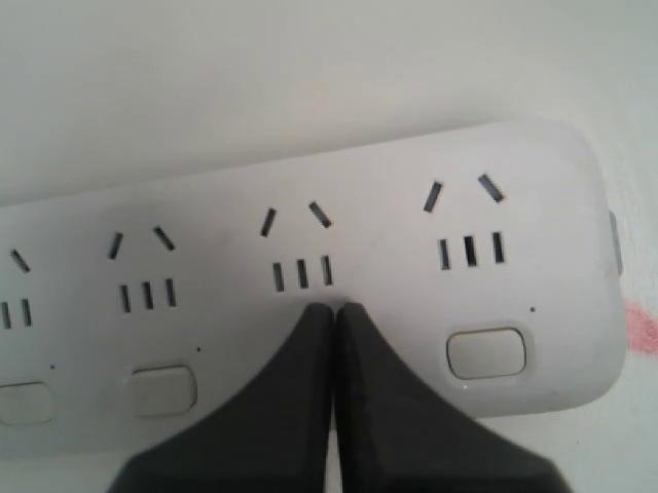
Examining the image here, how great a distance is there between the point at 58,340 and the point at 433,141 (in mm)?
115

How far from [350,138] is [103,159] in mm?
78

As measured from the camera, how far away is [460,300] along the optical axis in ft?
0.42

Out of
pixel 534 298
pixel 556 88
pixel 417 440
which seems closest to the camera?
pixel 417 440

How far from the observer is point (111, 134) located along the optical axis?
0.526 ft

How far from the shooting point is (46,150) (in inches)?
6.39

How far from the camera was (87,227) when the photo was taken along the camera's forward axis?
0.458ft

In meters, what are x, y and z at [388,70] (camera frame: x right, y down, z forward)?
(0.018, -0.047, 0.152)

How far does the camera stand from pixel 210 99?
0.16 meters

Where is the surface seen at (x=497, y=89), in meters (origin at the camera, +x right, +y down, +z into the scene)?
(0.049, -0.040, 0.149)

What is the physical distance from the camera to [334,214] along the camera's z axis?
0.13m

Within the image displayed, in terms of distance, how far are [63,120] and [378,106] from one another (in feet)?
0.33

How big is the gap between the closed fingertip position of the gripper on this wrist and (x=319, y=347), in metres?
0.03

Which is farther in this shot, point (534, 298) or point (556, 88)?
point (556, 88)

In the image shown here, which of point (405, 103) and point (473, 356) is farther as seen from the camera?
point (405, 103)

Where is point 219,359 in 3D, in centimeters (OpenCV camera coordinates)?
(-2.9, 3.6, 13.6)

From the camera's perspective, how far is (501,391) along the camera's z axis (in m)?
0.13

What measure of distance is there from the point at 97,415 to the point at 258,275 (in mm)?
60

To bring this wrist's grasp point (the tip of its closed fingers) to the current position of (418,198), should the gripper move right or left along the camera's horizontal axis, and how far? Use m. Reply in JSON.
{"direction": "right", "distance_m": 0.022}

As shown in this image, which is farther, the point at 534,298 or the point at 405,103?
the point at 405,103

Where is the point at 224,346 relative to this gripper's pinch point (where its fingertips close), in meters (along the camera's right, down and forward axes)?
(-0.029, -0.001, 0.016)

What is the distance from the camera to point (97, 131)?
16.1 centimetres

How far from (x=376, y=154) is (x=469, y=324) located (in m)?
0.05

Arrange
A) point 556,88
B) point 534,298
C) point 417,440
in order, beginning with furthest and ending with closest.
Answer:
1. point 556,88
2. point 534,298
3. point 417,440

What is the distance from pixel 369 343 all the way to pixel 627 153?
0.10 meters

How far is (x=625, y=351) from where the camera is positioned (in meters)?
0.13

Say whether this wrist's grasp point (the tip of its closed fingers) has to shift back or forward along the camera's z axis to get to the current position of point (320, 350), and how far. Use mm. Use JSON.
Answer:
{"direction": "back", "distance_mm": 27}
